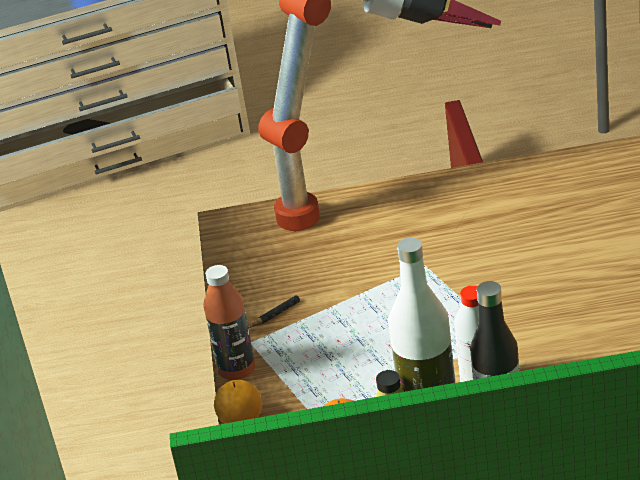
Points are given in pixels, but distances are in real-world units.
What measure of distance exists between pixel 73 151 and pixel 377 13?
1.515 meters

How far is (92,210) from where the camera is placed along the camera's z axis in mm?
4000

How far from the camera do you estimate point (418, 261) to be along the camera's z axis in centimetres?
195.1

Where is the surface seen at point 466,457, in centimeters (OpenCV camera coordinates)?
(14.5, 21.5, 159.1)

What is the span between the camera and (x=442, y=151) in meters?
4.012

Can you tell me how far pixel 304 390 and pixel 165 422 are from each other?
1.156 m

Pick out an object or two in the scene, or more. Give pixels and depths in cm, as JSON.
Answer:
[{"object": "marker", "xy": [276, 311], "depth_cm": 235.4}]

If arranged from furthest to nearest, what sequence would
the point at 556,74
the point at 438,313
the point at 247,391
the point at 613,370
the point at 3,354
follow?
the point at 556,74, the point at 3,354, the point at 247,391, the point at 438,313, the point at 613,370

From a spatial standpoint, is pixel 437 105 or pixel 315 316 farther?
pixel 437 105

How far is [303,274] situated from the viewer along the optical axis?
95.83 inches

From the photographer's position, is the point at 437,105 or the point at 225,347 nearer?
the point at 225,347

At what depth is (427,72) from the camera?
4.336m

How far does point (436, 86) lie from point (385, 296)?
198.0 centimetres

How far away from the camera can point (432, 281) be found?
2.379 meters

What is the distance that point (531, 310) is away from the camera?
7.530 feet

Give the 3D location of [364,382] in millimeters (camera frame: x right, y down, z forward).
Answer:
(61, 196, 2215)

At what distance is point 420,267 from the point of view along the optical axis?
195.7 centimetres

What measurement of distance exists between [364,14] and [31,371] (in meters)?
2.181
